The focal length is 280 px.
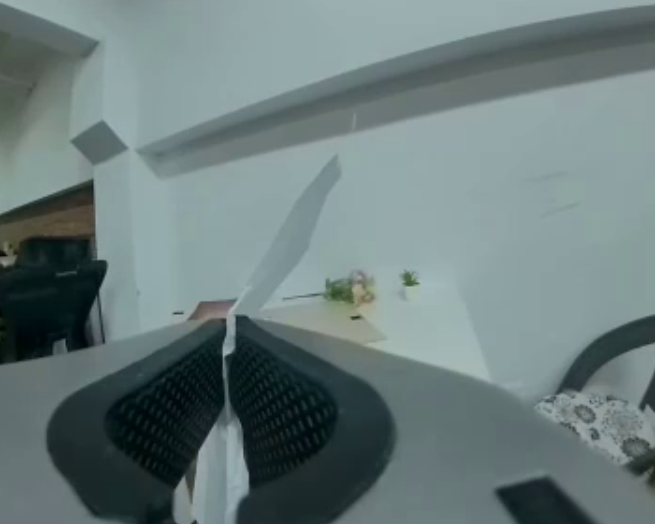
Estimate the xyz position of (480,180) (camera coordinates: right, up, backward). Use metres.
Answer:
(0.492, 0.228, -0.884)

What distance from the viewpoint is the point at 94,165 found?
3.945ft

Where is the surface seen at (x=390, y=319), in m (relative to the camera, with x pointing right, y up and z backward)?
(0.165, -0.151, -0.799)

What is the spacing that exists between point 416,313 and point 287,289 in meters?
0.510

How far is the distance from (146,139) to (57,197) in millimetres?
1522

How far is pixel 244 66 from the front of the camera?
34.09 inches

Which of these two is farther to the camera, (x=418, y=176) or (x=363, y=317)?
(x=418, y=176)

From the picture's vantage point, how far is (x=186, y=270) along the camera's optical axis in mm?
1313

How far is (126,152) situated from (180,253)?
1.994 ft

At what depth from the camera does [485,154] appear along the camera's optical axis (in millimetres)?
863

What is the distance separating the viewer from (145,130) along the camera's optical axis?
1065mm

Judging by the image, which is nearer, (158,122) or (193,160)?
(158,122)

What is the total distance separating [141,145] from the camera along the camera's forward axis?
108.8cm

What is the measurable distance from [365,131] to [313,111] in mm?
220

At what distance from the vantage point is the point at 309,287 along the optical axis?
1112 mm

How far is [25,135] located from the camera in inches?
67.41

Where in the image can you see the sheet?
(283, 244)
